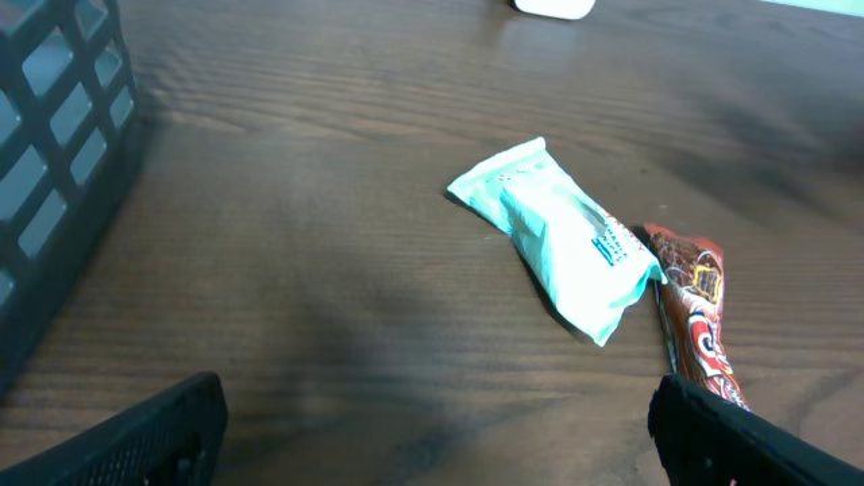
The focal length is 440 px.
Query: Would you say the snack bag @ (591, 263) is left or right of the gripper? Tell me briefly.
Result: I'd say right.
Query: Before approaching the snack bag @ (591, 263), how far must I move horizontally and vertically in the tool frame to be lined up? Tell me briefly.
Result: You'd move 0.083 m right and 0.038 m down.
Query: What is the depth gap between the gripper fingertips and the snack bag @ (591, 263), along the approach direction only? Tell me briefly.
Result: Around 0.130 m forward.
